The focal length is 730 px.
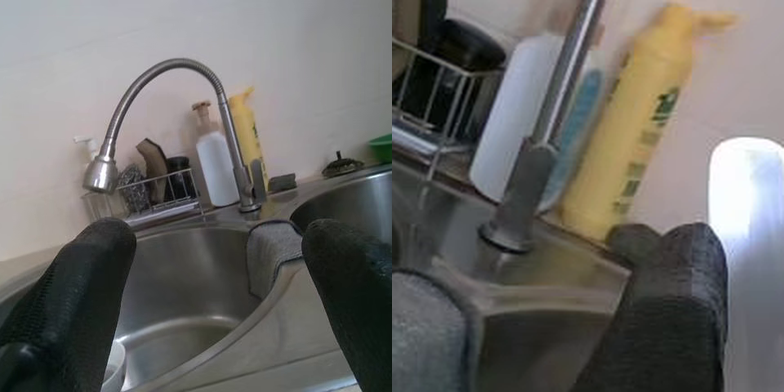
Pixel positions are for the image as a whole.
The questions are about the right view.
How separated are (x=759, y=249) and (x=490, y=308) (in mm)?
314

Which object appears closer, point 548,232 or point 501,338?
point 501,338

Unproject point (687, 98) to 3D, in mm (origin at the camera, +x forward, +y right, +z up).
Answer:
(554, 77, 75)

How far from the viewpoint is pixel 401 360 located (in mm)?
330

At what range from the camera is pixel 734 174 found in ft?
0.380

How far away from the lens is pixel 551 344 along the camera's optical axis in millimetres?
443

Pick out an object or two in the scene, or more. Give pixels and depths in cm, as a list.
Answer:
- slim white utensil handle (759, 317): 10.4 cm

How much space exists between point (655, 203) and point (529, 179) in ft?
0.497

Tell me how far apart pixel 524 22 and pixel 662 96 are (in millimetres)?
129

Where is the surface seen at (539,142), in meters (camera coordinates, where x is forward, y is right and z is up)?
(0.476, -0.029, 0.035)

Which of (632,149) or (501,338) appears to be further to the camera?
(632,149)

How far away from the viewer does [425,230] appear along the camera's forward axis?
1.562ft

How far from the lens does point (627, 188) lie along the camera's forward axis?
54.9 centimetres

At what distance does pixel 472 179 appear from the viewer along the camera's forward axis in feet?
1.805

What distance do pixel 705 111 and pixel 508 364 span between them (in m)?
0.249

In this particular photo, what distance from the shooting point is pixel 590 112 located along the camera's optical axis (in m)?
0.537

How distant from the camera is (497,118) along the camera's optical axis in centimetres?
53.8
